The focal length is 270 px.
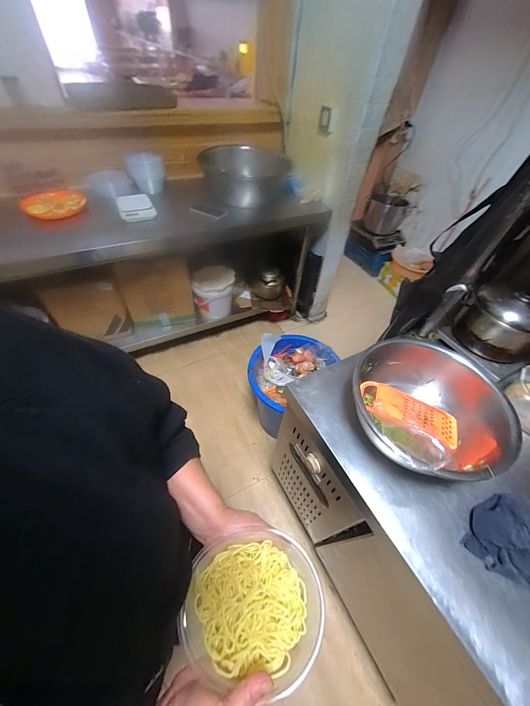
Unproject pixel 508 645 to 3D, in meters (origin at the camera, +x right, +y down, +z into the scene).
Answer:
(0.390, 0.469, 0.436)

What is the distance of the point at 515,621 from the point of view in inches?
17.92

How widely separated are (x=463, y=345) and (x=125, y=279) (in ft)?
4.690

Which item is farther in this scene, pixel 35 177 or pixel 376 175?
pixel 376 175

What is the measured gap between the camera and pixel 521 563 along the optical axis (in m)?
0.485

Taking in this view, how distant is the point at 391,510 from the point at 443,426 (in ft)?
0.807

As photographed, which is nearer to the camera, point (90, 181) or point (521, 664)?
point (521, 664)

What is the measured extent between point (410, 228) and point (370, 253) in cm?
37.4

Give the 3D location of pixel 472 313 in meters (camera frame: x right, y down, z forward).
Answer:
(0.606, -0.115, 0.793)

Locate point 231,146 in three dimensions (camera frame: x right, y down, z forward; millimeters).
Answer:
(-185, -1148, 1512)

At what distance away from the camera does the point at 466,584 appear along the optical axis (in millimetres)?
482

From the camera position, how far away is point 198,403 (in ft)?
5.217

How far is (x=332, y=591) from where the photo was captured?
3.488ft

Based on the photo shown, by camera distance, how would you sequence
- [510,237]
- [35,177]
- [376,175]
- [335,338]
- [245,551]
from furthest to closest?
[376,175] → [335,338] → [35,177] → [510,237] → [245,551]

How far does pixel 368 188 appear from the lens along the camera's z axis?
230.4 cm

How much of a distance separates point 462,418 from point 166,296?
54.04 inches

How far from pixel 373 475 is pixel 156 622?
459 mm

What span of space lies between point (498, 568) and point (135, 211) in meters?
1.586

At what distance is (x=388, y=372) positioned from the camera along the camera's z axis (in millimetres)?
731

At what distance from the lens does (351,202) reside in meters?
1.471

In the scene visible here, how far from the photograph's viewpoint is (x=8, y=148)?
3.753 ft

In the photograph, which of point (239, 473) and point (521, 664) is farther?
point (239, 473)

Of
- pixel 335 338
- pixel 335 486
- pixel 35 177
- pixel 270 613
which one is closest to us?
pixel 270 613
